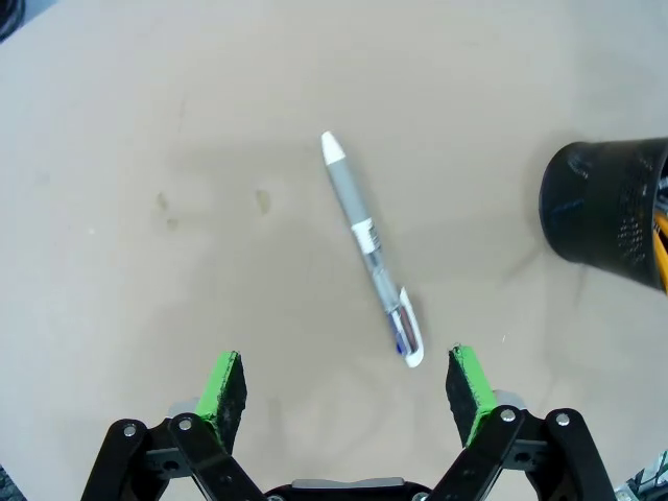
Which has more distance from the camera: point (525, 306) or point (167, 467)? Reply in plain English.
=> Looks like point (525, 306).
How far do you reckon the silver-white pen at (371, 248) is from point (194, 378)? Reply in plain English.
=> Around 13.6 centimetres, point to point.
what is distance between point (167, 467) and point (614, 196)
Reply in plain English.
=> I'd say 21.3 centimetres.
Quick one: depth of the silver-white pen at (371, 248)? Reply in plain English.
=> The camera is 20.4 centimetres from the silver-white pen at (371, 248).
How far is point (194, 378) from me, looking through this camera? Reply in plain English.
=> It's about 21.9 centimetres away.
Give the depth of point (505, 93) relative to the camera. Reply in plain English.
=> Its depth is about 20.0 centimetres.
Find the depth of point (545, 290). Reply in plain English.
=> Somewhere near 22.2 centimetres.
